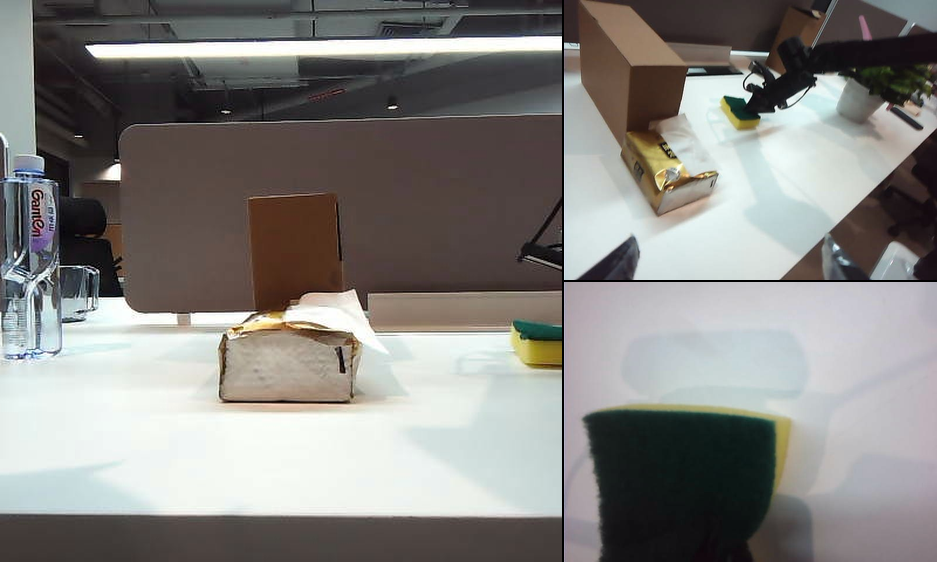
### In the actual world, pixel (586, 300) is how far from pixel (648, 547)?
Just about 5.3 inches.

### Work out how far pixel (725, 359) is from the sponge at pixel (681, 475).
Looks like 2.2 inches.

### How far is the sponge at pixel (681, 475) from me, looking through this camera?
3.5 inches, roughly.

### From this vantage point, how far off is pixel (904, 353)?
I'd say 3.8 inches.

